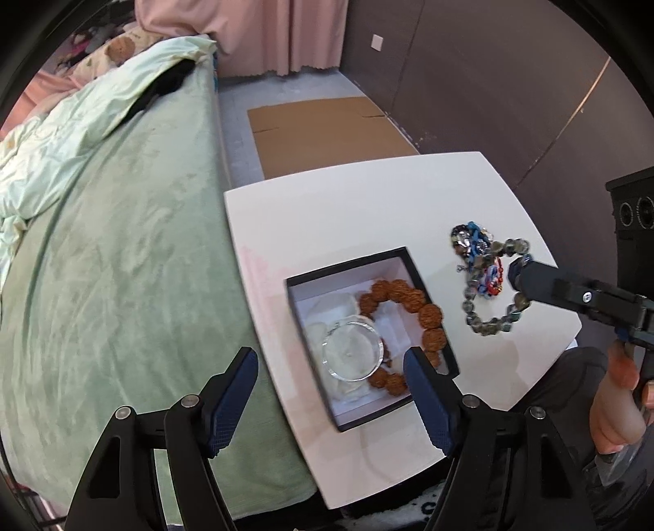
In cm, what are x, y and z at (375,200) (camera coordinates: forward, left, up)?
(29.0, -5.6, 10.1)

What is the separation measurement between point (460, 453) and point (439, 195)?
327 mm

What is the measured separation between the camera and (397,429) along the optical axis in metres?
0.198

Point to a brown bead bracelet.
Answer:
(413,300)

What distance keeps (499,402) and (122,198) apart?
1.851 feet

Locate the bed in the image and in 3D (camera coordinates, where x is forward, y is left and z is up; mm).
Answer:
(122, 245), at (238, 262, 49)

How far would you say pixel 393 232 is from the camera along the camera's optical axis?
0.905ft

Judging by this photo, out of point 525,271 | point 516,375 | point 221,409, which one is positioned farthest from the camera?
point 516,375

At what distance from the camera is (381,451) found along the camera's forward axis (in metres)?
0.189

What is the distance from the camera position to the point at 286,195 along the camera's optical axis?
280mm

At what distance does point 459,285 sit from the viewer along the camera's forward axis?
260mm

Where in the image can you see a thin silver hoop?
[352, 356]

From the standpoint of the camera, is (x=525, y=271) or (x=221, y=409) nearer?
(x=221, y=409)

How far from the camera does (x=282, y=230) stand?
0.860ft

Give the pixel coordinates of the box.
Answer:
(370, 261)

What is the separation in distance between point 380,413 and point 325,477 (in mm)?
94

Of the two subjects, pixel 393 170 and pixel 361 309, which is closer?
pixel 361 309

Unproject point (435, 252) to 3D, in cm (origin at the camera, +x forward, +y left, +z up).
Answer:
(27.3, -12.3, 3.6)

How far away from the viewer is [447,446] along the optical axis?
6.1 centimetres

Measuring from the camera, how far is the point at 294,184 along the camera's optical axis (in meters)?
0.288

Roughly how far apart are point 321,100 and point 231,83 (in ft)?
2.059

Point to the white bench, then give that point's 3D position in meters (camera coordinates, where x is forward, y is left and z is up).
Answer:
(347, 204), at (0.284, -0.022, 0.093)
